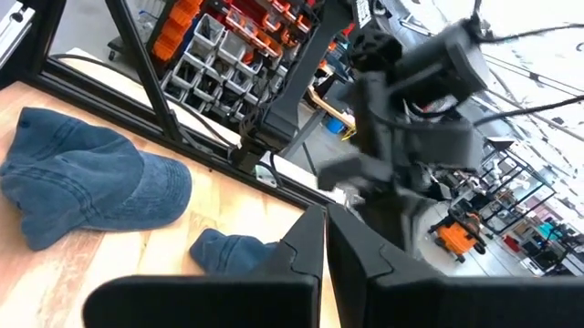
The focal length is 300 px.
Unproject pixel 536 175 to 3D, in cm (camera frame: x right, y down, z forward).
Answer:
(367.3, 13.9, 443.0)

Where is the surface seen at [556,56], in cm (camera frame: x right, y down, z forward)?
(350.4, -145.8, 391.0)

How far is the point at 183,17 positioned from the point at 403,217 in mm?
2414

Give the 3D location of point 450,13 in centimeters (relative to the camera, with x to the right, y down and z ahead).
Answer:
(249.0, -242.6, 464.5)

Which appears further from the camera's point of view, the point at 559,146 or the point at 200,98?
the point at 559,146

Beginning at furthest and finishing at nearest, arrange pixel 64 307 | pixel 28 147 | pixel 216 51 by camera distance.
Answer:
pixel 216 51 → pixel 28 147 → pixel 64 307

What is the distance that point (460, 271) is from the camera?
3745 millimetres

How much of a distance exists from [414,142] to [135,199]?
1.035 ft

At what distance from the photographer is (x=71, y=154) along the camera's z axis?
0.32m

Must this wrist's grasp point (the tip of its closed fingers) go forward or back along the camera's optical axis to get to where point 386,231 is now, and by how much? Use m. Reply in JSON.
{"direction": "forward", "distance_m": 0.153}

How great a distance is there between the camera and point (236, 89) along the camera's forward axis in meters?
2.10

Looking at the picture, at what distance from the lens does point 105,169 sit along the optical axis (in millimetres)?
323

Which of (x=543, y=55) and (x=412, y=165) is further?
(x=543, y=55)

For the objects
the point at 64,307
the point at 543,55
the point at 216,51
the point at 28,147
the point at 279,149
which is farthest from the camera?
the point at 543,55

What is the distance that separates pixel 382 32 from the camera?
30.9 centimetres

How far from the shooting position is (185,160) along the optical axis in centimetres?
52.5

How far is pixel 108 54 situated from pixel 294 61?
2.27 meters

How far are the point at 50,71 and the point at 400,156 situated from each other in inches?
20.63

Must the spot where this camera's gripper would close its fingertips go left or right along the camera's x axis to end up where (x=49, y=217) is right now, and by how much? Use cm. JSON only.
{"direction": "left", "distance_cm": 23.2}

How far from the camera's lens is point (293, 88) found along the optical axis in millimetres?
527

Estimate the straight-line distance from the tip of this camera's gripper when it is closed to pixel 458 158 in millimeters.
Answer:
184

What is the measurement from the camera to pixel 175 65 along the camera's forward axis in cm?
198.7

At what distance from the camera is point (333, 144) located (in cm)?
433.9

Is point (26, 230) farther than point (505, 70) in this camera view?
No

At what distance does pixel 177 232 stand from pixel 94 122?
0.22m

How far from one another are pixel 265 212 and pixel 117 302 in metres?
0.54

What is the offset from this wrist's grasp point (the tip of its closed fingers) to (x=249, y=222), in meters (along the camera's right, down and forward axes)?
(-0.086, 0.080, 0.403)
